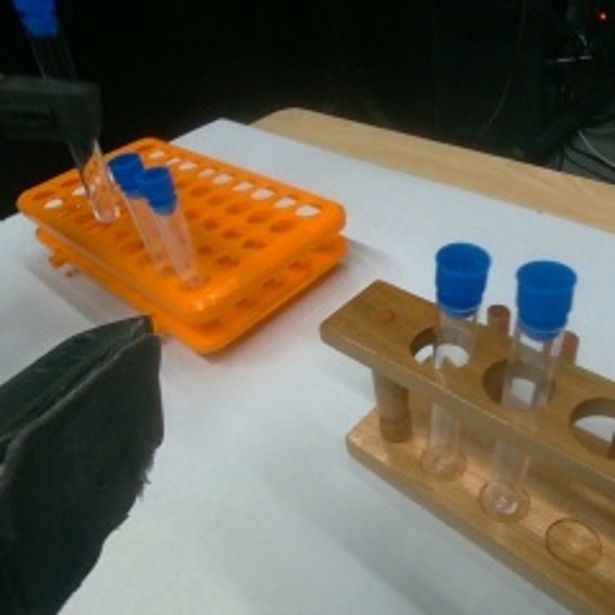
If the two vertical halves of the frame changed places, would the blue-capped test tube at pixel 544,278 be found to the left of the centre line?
yes
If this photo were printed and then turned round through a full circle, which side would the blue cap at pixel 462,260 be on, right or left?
right
